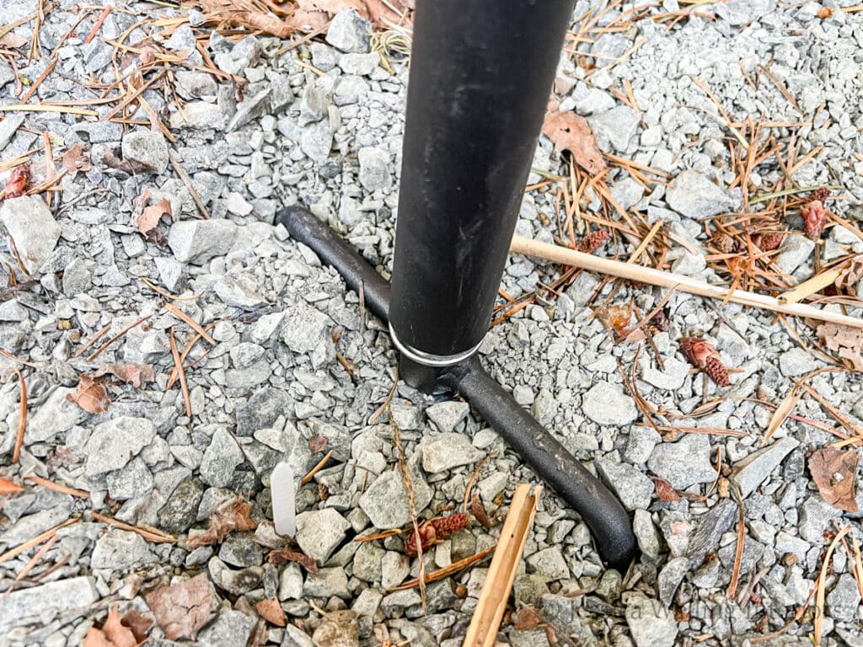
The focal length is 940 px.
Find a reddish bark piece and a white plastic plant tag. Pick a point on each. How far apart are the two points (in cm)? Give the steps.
Reddish bark piece: at (574, 140), depth: about 55.2 cm
White plastic plant tag: at (284, 499), depth: about 40.1 cm
Offset across the image: about 23.5 cm
Depth offset = 55.2 - 40.1 = 15.1 cm
Distance = sqrt(offset across the image^2 + depth offset^2) = sqrt(23.5^2 + 15.1^2) = 27.9 cm
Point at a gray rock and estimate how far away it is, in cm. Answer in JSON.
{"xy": [697, 195], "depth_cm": 53.5}
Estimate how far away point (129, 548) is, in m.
0.401
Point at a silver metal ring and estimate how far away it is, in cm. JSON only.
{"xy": [428, 355], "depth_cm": 46.1}
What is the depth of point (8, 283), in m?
0.453
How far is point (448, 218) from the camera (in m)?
0.384
